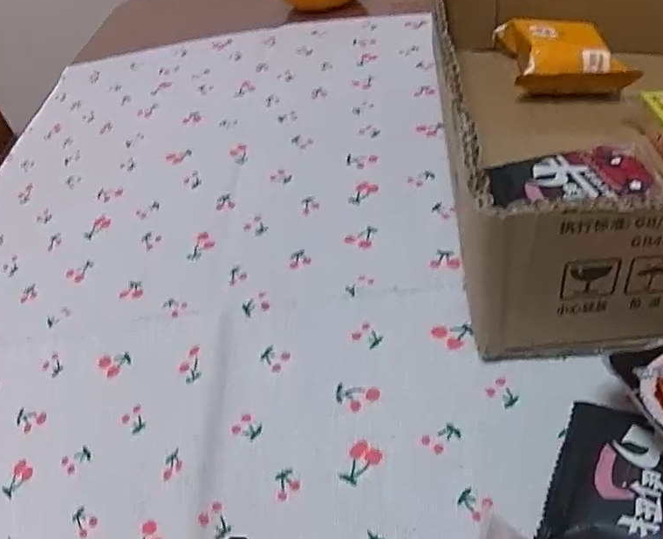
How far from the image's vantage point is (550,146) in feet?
1.036

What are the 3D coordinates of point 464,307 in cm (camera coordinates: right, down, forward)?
(5.5, 1.6, 26.7)

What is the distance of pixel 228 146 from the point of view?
0.381 meters

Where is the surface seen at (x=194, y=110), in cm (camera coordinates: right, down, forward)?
(-9.4, -10.8, 42.1)

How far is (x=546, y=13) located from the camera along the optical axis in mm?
382

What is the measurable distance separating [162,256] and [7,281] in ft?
0.326

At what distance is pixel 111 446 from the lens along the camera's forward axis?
0.247 m

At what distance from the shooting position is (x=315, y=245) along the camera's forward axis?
1.008ft

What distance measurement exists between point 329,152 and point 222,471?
0.194 metres

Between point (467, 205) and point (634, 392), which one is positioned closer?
point (634, 392)

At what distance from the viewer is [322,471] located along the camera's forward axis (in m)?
0.224

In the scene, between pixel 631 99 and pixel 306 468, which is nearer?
pixel 306 468

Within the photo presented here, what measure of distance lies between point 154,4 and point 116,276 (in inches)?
16.02

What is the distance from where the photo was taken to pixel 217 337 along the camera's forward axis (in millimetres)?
276

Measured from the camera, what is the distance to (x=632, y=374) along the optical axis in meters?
0.198

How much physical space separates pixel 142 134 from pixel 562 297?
0.302 meters

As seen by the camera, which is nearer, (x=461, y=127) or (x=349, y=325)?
(x=461, y=127)

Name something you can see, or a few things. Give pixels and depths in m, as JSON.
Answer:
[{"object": "orange wrapped snack", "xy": [562, 56], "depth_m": 0.335}, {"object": "black-and-red packet", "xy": [579, 178], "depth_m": 0.266}, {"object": "table", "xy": [143, 296], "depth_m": 0.303}, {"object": "black packet", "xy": [610, 492], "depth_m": 0.180}]
